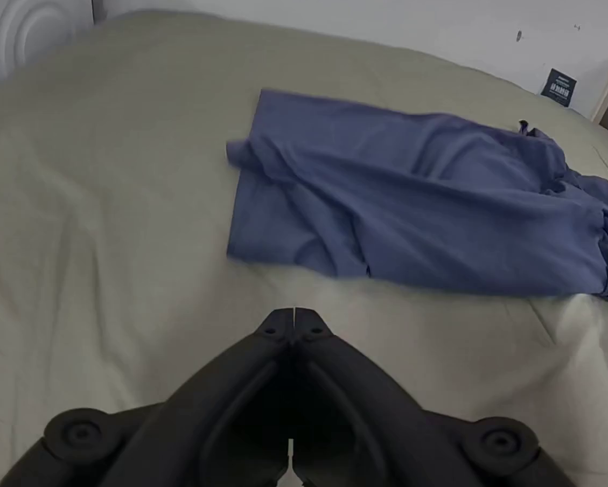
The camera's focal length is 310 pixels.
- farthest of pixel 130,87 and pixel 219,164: pixel 130,87
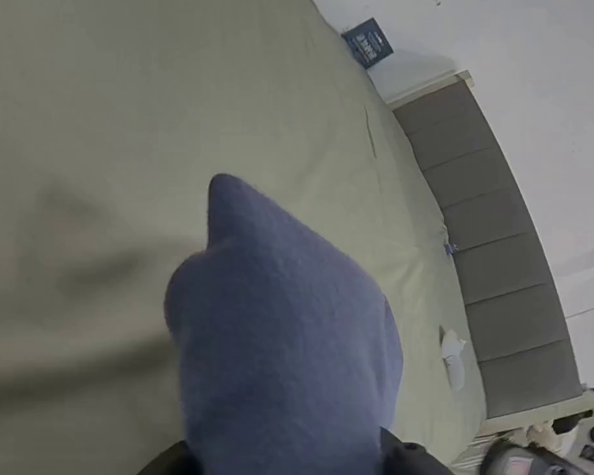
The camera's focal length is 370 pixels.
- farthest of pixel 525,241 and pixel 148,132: pixel 525,241
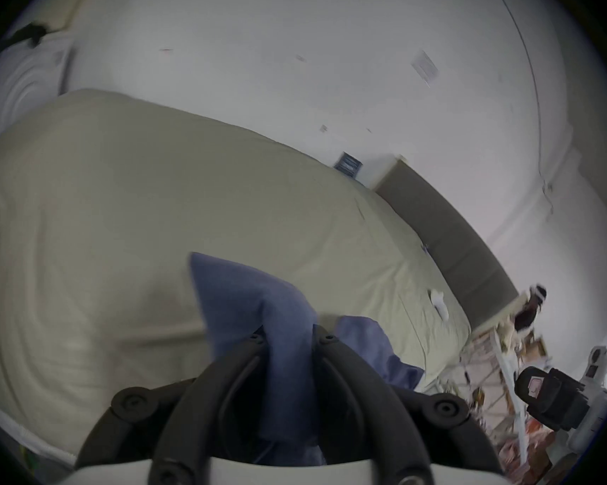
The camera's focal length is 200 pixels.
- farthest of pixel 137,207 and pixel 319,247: pixel 319,247
